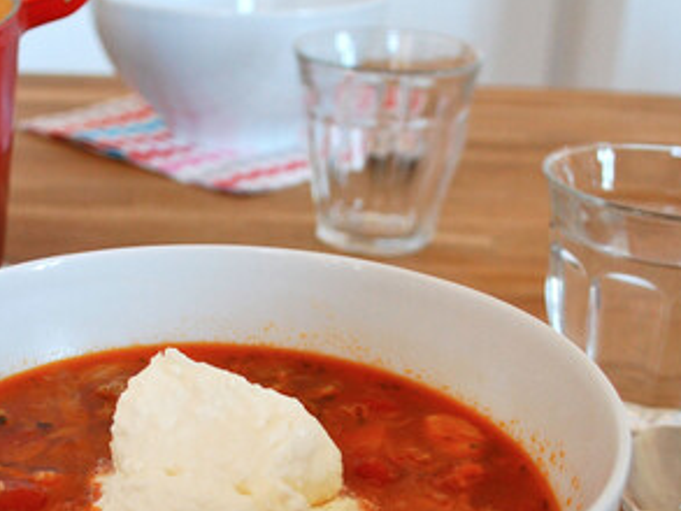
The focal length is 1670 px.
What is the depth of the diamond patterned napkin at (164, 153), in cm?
83.0
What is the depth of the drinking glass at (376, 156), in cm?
74.4
